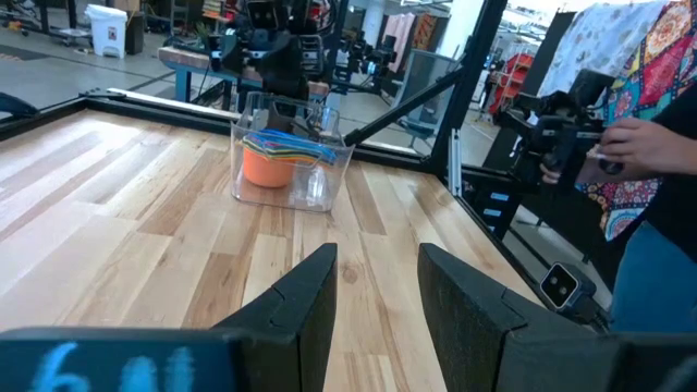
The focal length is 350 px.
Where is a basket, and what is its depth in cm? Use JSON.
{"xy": [290, 163], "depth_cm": 48.0}
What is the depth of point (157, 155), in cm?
56.1
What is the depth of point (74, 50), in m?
4.72
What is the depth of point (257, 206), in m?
0.49
